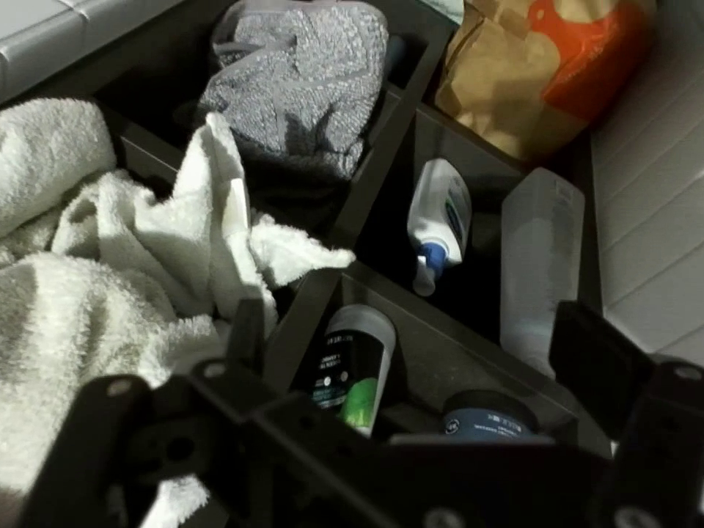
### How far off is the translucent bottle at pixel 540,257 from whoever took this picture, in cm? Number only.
48.3

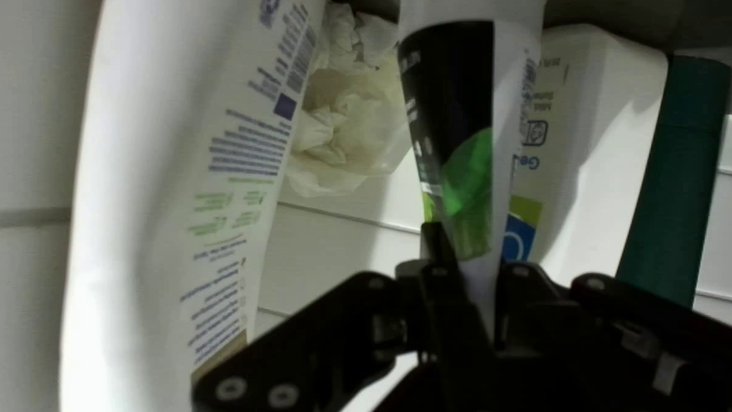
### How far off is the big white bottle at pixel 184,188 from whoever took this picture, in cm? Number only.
12.6

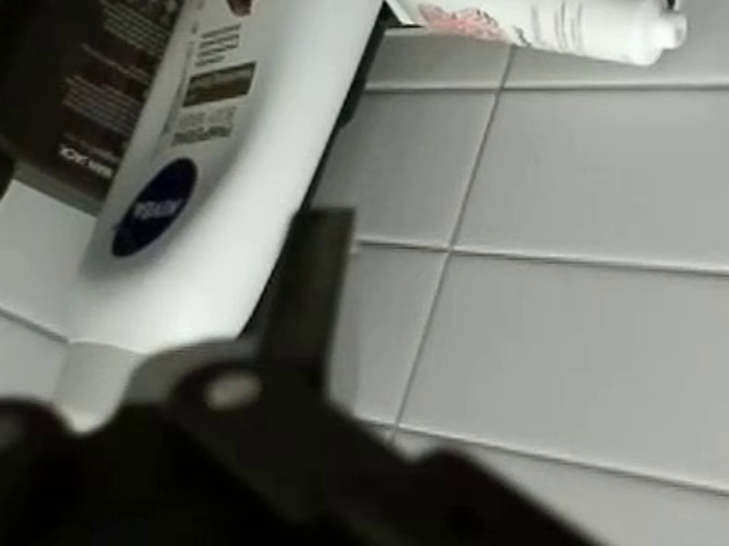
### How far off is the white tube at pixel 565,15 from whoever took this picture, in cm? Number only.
50.5

